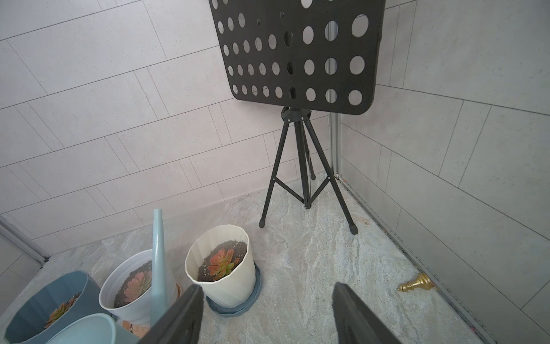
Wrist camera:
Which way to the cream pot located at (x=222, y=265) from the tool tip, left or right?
left
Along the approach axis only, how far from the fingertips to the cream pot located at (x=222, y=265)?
242mm
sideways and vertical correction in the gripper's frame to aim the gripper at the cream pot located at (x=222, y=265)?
left 101mm, then down 255mm
